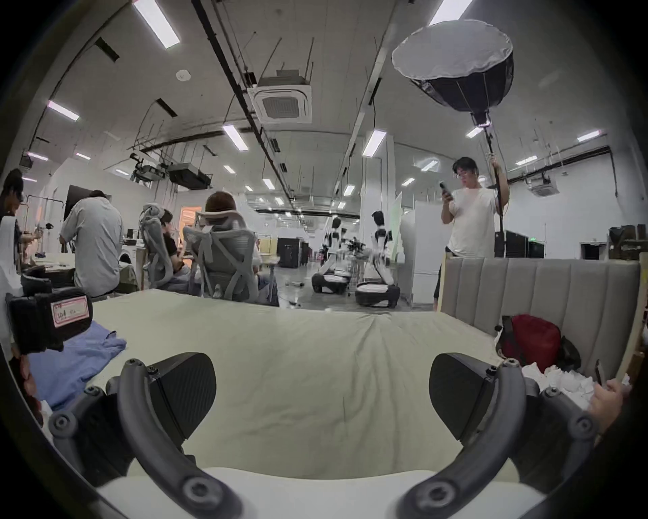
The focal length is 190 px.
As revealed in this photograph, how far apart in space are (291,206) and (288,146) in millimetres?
2611

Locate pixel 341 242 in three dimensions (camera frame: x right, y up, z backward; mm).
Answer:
(352, 346, -3802)

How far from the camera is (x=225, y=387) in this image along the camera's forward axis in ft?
1.107

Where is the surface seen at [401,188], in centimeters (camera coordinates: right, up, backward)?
(305.7, 281.8, -686.8)

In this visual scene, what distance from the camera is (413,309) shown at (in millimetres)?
2803

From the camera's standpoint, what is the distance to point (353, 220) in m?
7.907

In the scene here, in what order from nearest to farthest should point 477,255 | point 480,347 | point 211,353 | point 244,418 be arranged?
1. point 244,418
2. point 211,353
3. point 480,347
4. point 477,255

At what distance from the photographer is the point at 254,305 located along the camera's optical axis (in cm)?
102.3

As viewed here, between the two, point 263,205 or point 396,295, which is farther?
point 263,205

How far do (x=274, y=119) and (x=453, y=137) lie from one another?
575.4 cm

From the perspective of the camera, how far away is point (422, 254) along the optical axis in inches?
113.86

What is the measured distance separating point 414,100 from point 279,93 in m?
3.779

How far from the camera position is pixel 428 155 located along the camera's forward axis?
6.142 m

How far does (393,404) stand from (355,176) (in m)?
7.602

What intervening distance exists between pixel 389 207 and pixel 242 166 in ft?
19.916

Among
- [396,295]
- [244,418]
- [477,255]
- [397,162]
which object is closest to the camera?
[244,418]

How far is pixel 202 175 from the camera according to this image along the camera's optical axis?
5744mm

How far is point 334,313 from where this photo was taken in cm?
100.4

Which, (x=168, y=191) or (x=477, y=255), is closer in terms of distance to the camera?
(x=477, y=255)

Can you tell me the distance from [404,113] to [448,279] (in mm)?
5658

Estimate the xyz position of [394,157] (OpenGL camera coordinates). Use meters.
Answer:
(2.432, 3.525, -5.733)

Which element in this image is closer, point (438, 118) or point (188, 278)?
point (188, 278)

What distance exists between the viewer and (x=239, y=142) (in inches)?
151.49
